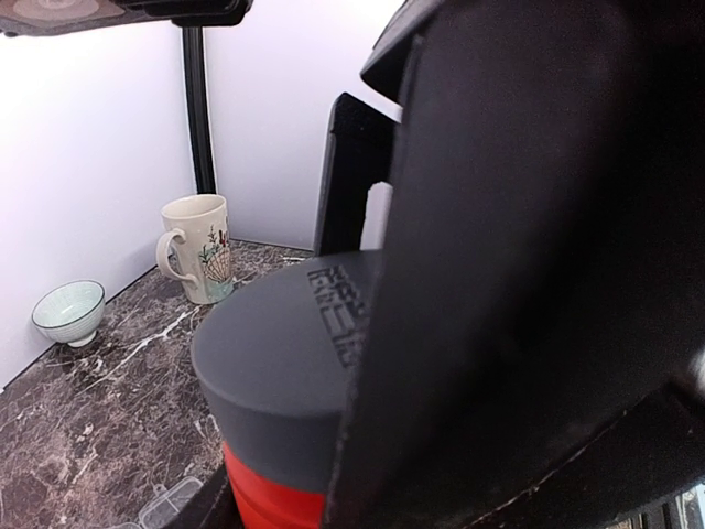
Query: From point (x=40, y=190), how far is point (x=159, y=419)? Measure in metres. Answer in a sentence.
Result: Point (x=159, y=419) lies at a distance from point (x=40, y=190) of about 0.353 metres.
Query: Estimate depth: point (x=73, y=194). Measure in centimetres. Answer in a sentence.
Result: Point (x=73, y=194) appears at a camera distance of 45.4 centimetres.
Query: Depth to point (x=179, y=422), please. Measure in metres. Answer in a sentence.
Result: Measured from the camera, point (x=179, y=422) is 0.335 metres away.
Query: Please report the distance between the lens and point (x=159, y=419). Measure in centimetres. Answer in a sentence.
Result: Along the camera's viewing axis, point (x=159, y=419) is 33.7 centimetres out.
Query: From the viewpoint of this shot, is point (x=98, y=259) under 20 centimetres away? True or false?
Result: False
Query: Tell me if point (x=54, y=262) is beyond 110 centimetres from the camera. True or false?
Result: False
